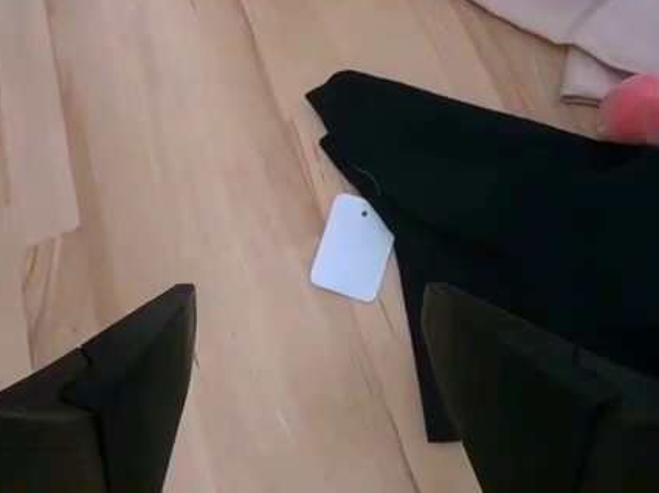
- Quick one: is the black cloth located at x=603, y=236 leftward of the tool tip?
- no
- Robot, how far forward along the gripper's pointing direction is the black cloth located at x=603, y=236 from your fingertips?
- 4.5 inches
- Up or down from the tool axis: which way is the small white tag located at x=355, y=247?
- down
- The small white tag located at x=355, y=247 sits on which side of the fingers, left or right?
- right
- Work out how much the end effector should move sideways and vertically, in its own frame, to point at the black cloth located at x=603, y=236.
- right by 5.5 inches, then down by 1.2 inches
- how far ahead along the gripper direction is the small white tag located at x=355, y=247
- 5.7 inches
